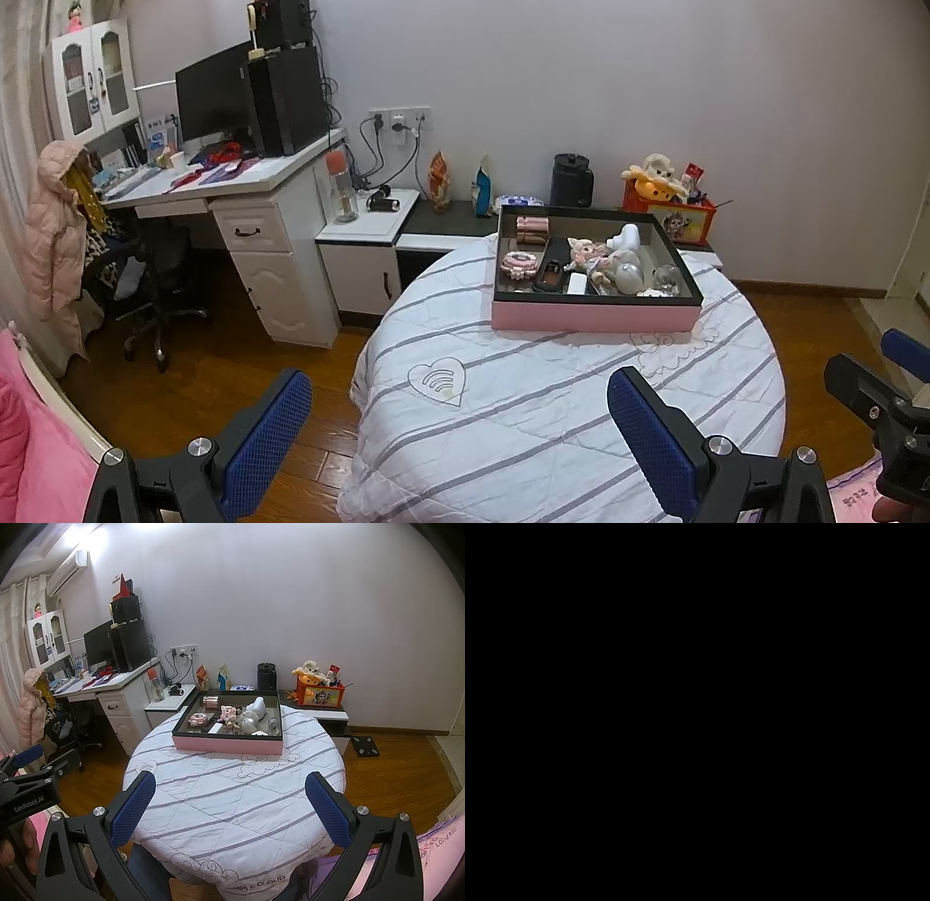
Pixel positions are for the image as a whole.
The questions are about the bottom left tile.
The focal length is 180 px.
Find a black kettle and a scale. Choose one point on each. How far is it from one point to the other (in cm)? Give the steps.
Black kettle: pixel (266, 676), depth ≈ 119.9 cm
Scale: pixel (364, 745), depth ≈ 126.7 cm
Difference across the image ≈ 109.5 cm
Depth difference = 126.7 − 119.9 = 6.8 cm
Total distance = √(difference across the image² + depth difference²) = √(109.5² + 6.8²) = 109.7 cm
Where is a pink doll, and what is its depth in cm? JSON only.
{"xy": [228, 714], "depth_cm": 50.7}
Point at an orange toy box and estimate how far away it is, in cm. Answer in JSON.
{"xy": [320, 694], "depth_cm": 109.3}
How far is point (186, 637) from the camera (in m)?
1.29
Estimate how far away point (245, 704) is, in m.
0.62
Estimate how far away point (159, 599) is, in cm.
110.9
